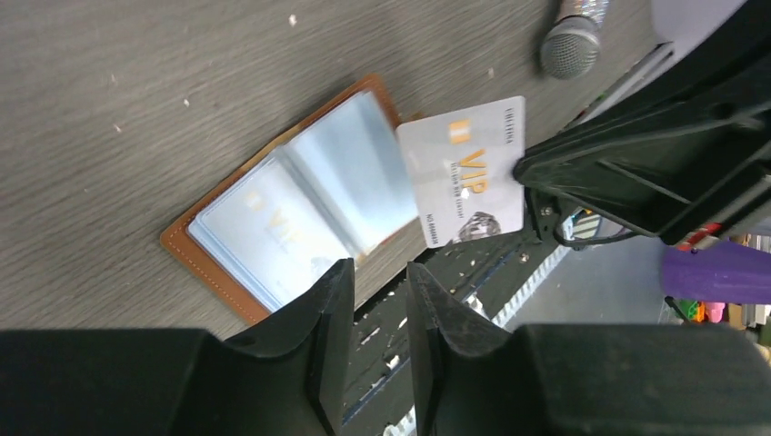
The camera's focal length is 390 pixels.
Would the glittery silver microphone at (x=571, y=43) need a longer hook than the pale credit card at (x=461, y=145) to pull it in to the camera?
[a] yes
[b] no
a
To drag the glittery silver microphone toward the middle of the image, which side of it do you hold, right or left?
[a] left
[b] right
a
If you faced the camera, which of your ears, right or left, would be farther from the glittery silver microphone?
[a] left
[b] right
b
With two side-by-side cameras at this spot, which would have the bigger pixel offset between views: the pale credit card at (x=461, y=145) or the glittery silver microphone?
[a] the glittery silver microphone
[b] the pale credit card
b
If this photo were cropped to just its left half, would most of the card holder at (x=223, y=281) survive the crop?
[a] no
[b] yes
b
